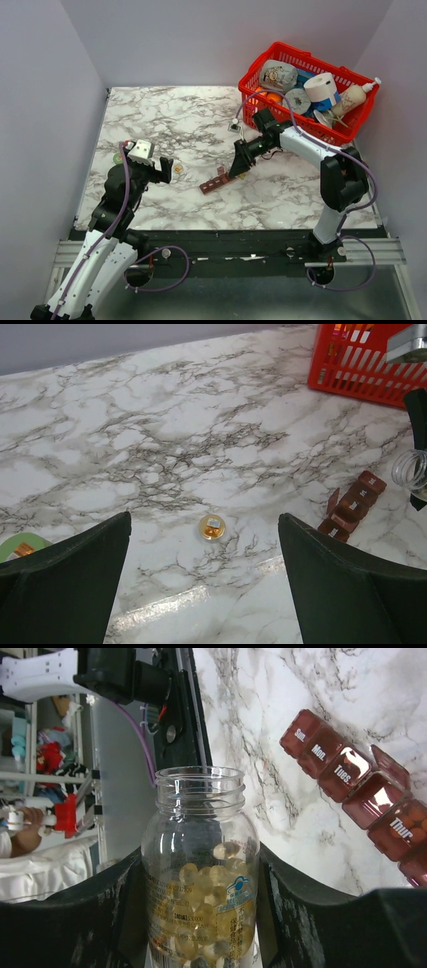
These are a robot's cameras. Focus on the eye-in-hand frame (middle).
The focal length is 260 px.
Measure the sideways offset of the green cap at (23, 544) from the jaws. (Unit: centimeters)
19.0 left
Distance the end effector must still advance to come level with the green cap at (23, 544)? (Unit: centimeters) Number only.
4.3
